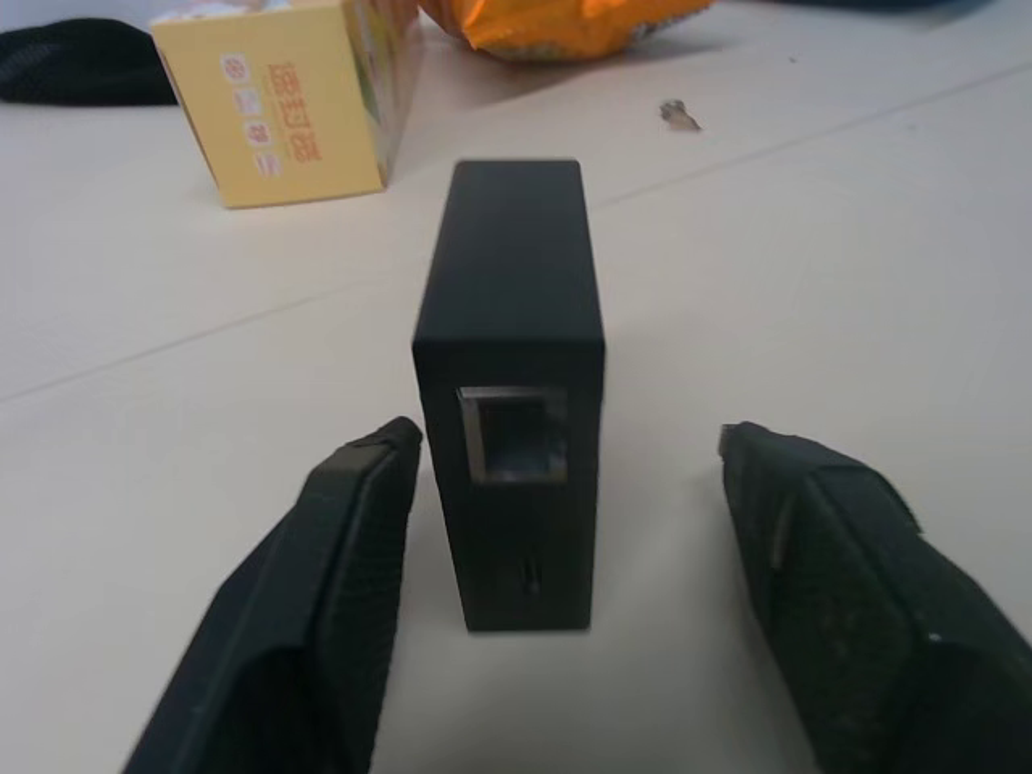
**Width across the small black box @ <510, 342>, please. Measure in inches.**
0.7 in

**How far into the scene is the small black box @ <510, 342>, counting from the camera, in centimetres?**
6.3 cm

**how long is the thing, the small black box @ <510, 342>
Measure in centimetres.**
7.1 cm

